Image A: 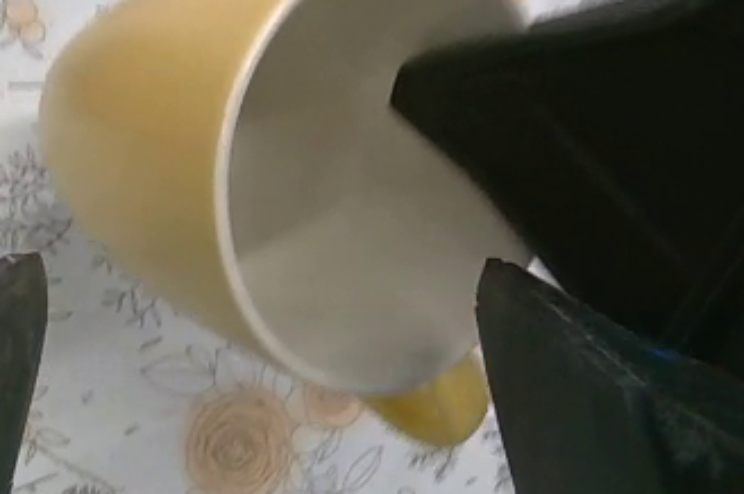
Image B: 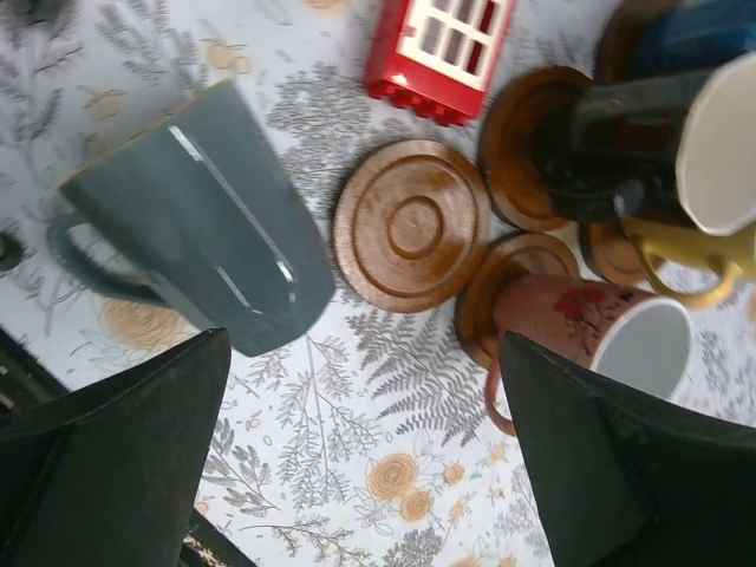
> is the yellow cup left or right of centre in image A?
Left
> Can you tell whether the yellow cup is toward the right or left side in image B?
Right
